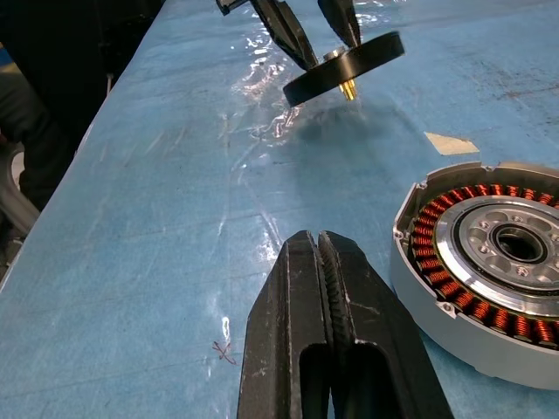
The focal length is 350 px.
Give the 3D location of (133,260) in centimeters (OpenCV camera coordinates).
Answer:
(-8.1, 2.8, 19.5)

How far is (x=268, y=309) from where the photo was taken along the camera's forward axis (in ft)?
0.223

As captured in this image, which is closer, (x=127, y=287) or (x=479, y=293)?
(x=479, y=293)

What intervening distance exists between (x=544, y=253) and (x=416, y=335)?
0.103m

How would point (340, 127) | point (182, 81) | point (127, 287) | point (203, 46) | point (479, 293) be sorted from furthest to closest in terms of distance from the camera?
point (203, 46) → point (182, 81) → point (340, 127) → point (127, 287) → point (479, 293)

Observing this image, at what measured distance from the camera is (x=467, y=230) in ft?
0.464

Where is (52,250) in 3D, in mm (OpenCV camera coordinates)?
(-138, 24, 210)

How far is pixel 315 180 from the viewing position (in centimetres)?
21.9

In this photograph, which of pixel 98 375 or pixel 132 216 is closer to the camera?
pixel 98 375

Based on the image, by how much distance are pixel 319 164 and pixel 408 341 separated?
177mm

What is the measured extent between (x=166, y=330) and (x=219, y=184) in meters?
0.101

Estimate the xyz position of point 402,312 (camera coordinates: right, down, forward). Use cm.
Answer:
(2.4, 2.0, 6.6)

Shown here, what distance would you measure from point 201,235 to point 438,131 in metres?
0.181

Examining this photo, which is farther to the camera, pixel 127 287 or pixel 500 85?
pixel 500 85

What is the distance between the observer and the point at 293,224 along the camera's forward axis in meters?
0.195

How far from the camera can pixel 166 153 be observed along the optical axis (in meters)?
0.265

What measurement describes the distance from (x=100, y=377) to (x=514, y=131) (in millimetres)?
286

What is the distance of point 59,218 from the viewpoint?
23.1 cm

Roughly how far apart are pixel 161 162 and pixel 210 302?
0.431ft

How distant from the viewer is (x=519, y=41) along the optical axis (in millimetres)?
335

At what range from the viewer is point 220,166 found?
243 millimetres

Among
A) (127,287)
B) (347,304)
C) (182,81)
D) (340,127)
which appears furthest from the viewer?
(182,81)

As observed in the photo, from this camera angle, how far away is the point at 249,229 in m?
0.197
